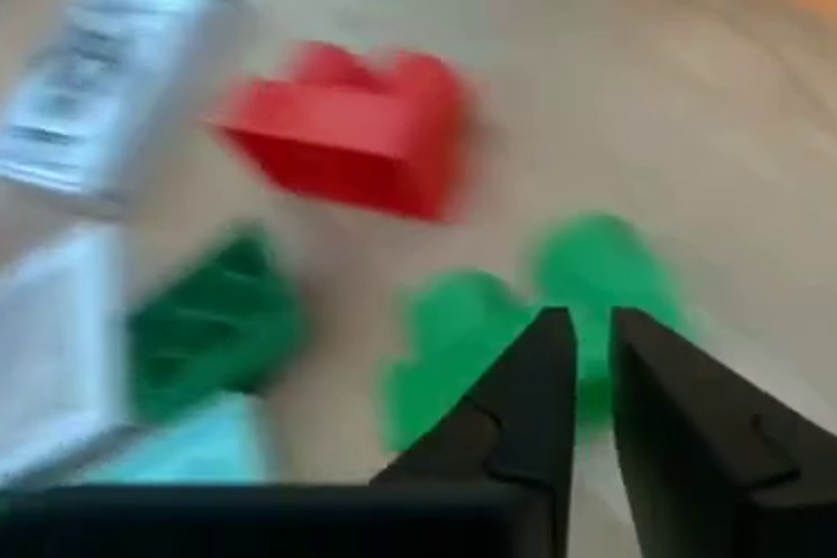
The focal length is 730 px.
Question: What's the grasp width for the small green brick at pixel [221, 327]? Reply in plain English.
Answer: It's about 0.048 m across.

